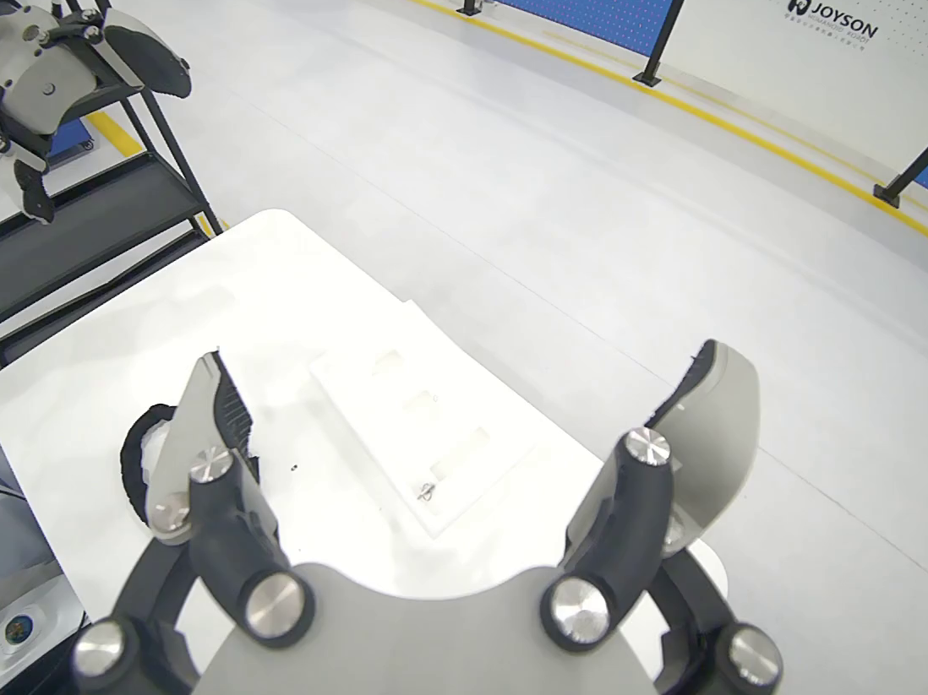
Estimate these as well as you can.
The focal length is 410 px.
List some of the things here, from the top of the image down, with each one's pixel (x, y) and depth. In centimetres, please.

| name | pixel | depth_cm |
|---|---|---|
| small metal part | [646, 445] | 8.2 |
| small metal part | [211, 464] | 8.5 |
| small metal part | [170, 515] | 8.0 |
| small metal part | [276, 604] | 5.4 |
| small metal part | [579, 610] | 5.4 |
| small metal part | [98, 649] | 5.9 |
| small metal part | [756, 658] | 5.9 |

